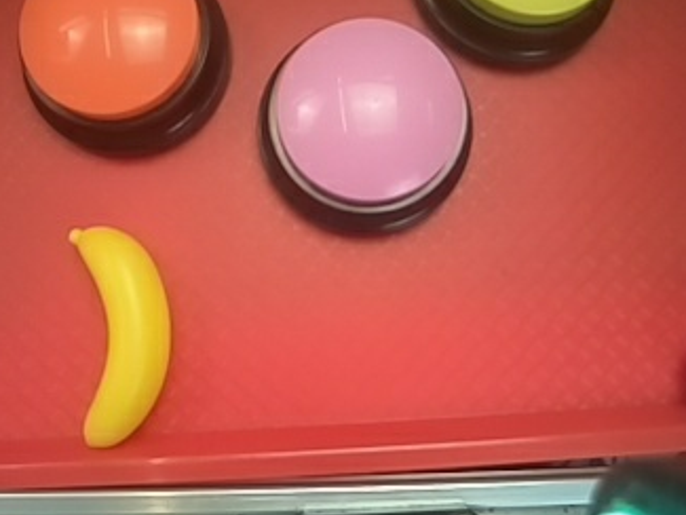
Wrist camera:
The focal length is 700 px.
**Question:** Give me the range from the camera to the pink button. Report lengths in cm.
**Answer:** 26.9 cm

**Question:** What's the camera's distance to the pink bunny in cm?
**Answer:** There isn't a pink bunny in this view.

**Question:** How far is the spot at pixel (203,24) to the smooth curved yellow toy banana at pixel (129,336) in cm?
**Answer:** 12.5 cm

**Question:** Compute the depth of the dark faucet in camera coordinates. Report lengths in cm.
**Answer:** I don't see a dark faucet.

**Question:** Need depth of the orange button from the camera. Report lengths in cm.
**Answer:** 26.7 cm

